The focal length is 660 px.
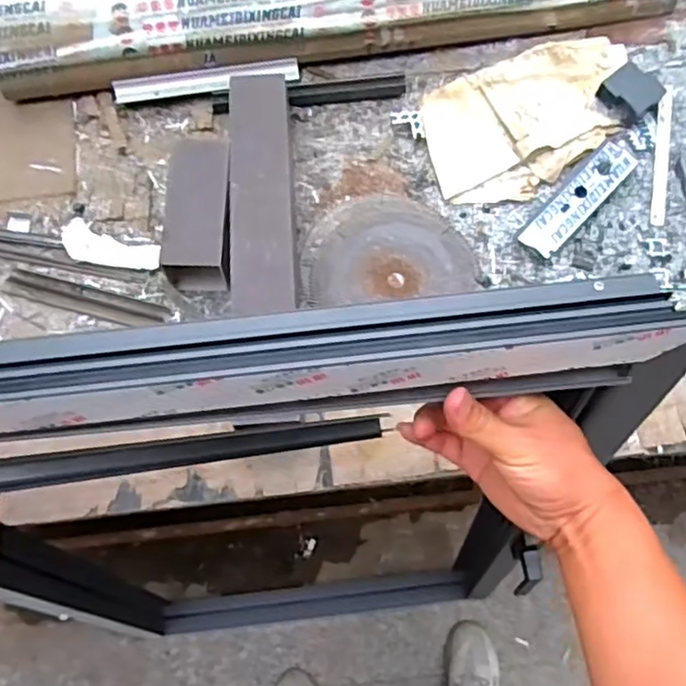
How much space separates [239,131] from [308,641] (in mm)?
1036

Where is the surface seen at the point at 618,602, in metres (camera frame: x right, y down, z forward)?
(0.170, 0.160, 0.386)

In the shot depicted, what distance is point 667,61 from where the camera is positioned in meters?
1.028

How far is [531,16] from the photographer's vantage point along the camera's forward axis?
40.45 inches

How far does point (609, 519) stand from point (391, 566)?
1076 millimetres

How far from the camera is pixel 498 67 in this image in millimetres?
1054

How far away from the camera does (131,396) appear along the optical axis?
1.377 ft

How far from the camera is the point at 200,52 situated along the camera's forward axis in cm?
100.6

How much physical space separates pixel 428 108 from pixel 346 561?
3.117 feet

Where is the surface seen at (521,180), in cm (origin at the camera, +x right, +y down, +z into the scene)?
(27.0, -24.3, 98.1)

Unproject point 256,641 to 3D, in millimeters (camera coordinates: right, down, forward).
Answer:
(-182, 637, 1382)

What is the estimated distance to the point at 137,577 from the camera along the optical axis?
1.419 meters

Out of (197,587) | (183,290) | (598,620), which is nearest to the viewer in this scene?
(598,620)

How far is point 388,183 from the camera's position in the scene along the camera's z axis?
1.007m

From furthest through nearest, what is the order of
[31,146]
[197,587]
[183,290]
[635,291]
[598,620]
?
[197,587], [31,146], [183,290], [635,291], [598,620]

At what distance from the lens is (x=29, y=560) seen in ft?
3.956

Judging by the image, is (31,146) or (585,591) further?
(31,146)

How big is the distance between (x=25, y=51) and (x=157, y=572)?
101.1 cm

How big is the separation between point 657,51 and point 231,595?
1309 mm

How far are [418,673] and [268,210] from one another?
100.8 cm

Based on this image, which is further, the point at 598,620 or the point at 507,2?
the point at 507,2

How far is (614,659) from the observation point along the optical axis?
1.217 feet

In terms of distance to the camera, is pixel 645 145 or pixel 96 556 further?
pixel 96 556
